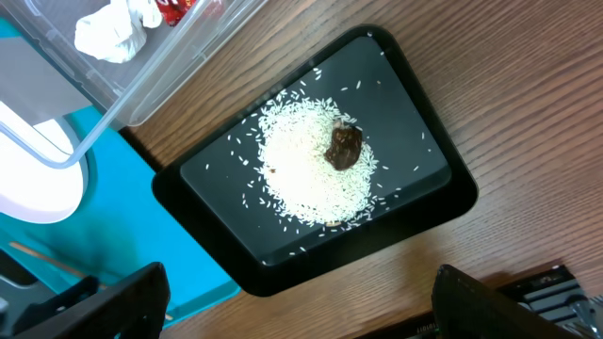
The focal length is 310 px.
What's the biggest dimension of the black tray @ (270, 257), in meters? 0.275 meters
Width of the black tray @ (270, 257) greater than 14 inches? no
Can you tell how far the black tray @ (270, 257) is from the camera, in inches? 15.1 inches
